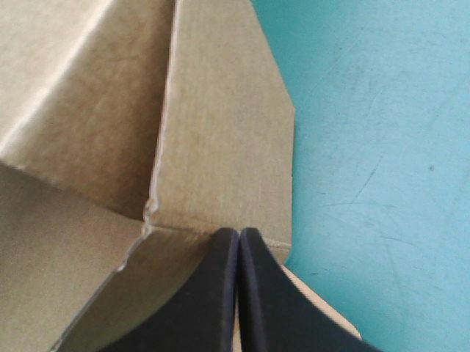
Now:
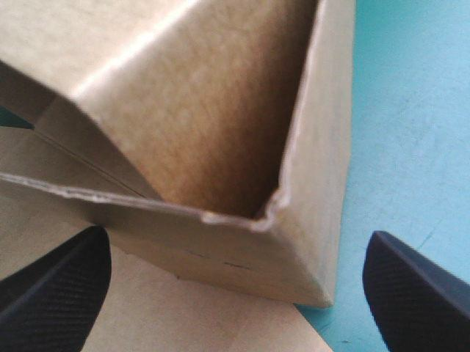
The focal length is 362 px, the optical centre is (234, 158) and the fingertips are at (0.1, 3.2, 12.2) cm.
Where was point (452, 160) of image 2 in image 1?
[385, 99]
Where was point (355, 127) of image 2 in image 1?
[297, 83]
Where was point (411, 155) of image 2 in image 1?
[350, 101]
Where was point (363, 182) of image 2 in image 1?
[312, 133]
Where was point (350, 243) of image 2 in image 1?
[306, 190]
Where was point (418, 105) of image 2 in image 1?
[351, 51]
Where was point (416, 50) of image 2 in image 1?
out of view
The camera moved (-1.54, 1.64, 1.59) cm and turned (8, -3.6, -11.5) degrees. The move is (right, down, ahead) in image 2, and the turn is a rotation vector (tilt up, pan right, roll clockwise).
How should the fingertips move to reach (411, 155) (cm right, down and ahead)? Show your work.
Match in image 1: (350, 101)
Lens distortion: small
With the camera's turn undone = (350, 101) rotated by (-8, 3.6, 11.5) degrees = (379, 178)
Parallax in x = 379 − 411 = -32 px
Pixels from centre = 379 − 234 = 145 px
Depth = (focal length × move right − pixels from centre × move ahead) / parallax = (362 × (-1.54) − 145 × 1.59) / (-32) = (-557.48 − 230.55) / (-32) = -788.03 / (-32) = 24.6 cm
Right of the camera = (x − centre x) × depth / focal length = (411 − 234) × 24.6 / 362 = 12.0 cm
Down from the camera = (y − centre y) × depth / focal length = (155 − 158) × 24.6 / 362 = -0.2 cm
From the fingertips = (right, down, depth) − fingertips = (12.0, -0.2, 24.6) − (0.1, 3.2, 12.2) = (11.9, -3.4, 12.4) cm
Is that point where the fingertips would close? no
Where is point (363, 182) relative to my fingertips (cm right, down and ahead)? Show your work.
Match in image 1: (312, 133)
Lens distortion: small
With the camera's turn undone = (312, 133) rotated by (-8, 3.6, 11.5) degrees = (335, 202)
Parallax in x = 335 − 363 = -28 px
Pixels from centre = 335 − 234 = 101 px
Depth = (focal length × move right − pixels from centre × move ahead) / parallax = (362 × (-1.54) − 101 × 1.59) / (-28) = (-557.48 − 160.59) / (-28) = -718.07 / (-28) = 25.6 cm
Right of the camera = (x − centre x) × depth / focal length = (363 − 234) × 25.6 / 362 = 9.1 cm
Down from the camera = (y − centre y) × depth / focal length = (182 − 158) × 25.6 / 362 = 1.7 cm
From the fingertips = (right, down, depth) − fingertips = (9.1, 1.7, 25.6) − (0.1, 3.2, 12.2) = (9.0, -1.5, 13.4) cm
Is that point where the fingertips would close? no
